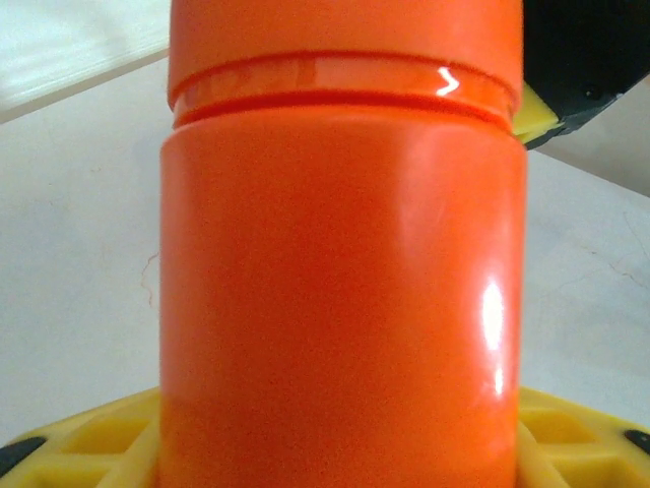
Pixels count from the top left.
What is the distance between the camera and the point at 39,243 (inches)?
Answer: about 12.1 in
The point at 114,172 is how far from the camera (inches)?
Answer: about 14.8 in
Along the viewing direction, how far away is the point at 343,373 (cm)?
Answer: about 5.0 cm
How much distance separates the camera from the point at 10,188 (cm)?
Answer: about 33.8 cm
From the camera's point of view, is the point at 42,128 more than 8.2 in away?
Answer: yes
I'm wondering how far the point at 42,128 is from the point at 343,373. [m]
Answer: about 0.468 m
